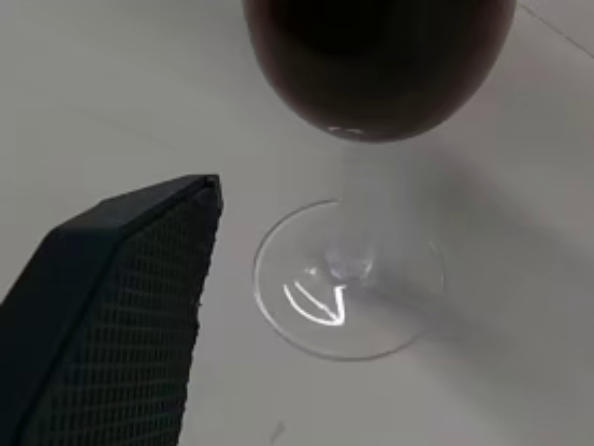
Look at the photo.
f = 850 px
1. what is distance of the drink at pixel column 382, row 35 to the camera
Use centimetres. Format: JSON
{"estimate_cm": 19.2}
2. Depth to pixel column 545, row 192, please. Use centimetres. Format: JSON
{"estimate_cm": 31.8}
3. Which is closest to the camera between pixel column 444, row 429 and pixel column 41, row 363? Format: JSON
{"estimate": "pixel column 41, row 363"}
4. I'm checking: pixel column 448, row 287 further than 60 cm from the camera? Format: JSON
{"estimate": false}
